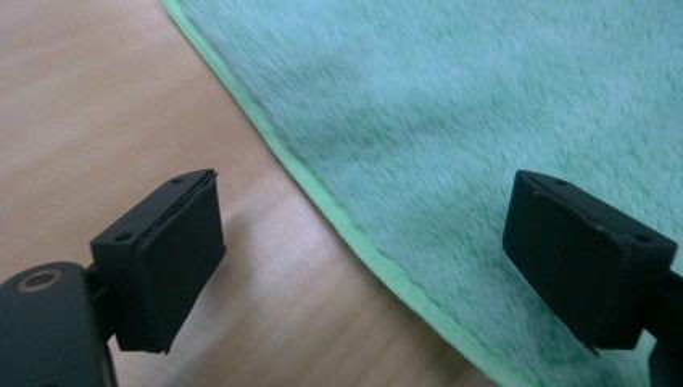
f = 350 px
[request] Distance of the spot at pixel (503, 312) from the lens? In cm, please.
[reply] around 9.2cm
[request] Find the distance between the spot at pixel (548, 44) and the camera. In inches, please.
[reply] around 5.3in
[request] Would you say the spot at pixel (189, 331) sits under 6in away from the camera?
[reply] yes
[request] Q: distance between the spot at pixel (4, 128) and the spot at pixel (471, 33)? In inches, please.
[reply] around 6.7in
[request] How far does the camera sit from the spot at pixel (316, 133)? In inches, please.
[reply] around 4.7in
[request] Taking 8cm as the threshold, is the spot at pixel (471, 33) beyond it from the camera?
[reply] yes
